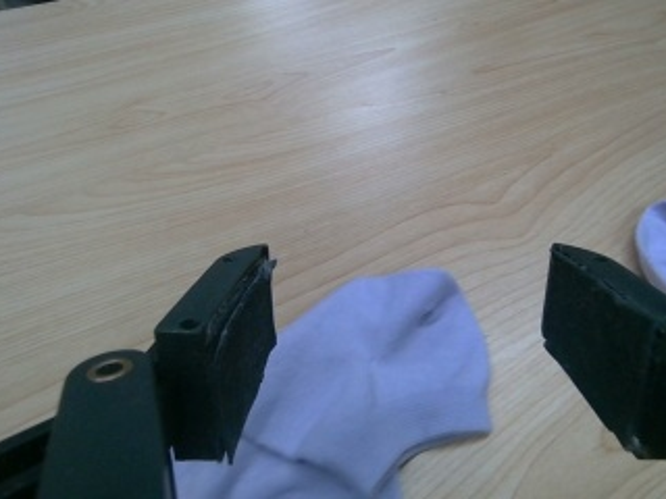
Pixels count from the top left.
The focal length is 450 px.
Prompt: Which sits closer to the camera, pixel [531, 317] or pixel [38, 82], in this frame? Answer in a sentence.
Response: For pixel [531, 317] versus pixel [38, 82], closer to the camera is pixel [531, 317].

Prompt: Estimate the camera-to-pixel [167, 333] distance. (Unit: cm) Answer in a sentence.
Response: In camera coordinates, pixel [167, 333] has a depth of 6.9 cm.

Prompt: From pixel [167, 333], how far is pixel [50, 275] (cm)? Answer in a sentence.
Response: Between pixel [167, 333] and pixel [50, 275], the distance is 18.1 cm.

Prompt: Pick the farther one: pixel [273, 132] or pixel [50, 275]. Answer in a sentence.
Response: From the camera's viewpoint, the farther of pixel [273, 132] and pixel [50, 275] is pixel [273, 132].

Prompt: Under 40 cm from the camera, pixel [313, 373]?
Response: yes

